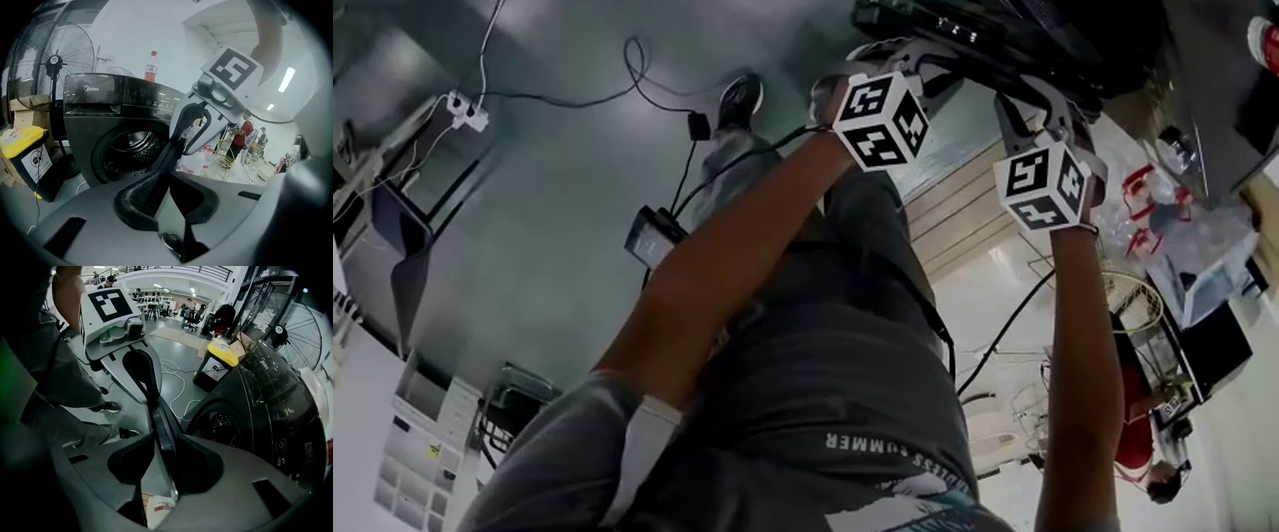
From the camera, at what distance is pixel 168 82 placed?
1021 mm

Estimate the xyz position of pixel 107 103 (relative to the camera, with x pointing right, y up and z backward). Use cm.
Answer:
(-17.7, 9.1, -20.0)

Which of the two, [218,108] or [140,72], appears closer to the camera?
[218,108]

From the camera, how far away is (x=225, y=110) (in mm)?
104

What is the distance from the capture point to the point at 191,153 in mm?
132

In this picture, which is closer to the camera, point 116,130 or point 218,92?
point 218,92

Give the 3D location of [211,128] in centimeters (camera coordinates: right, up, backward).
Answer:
(7.3, 0.8, -11.5)

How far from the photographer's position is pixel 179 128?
0.507 ft

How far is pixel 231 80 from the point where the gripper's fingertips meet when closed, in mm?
151

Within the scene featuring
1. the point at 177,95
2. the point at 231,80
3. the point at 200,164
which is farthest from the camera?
the point at 200,164

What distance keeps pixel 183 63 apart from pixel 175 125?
1.404 m

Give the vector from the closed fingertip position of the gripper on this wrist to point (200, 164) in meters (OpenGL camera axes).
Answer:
(0.383, -0.296, -0.679)

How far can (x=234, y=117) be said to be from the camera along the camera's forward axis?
9.6 cm

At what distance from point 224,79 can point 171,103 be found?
0.246 meters

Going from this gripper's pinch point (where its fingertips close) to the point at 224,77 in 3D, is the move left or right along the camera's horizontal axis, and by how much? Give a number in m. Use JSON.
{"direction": "right", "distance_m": 0.074}

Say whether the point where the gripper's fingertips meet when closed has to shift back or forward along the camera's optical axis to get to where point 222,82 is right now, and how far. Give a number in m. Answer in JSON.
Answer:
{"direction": "back", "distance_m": 0.026}

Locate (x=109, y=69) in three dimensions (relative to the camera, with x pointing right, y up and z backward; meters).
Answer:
(-0.264, 0.301, -0.263)

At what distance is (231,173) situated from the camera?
136.3 centimetres

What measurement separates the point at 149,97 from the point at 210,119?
21.7 centimetres

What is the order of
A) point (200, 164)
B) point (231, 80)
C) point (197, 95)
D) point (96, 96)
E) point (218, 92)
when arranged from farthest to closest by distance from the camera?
point (200, 164), point (96, 96), point (197, 95), point (218, 92), point (231, 80)

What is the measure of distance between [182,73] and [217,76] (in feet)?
4.345

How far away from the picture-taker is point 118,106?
0.717 feet

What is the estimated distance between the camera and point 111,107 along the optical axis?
214 mm

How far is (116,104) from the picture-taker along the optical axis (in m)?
0.214

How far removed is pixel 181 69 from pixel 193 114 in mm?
1316

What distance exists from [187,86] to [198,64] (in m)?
0.539
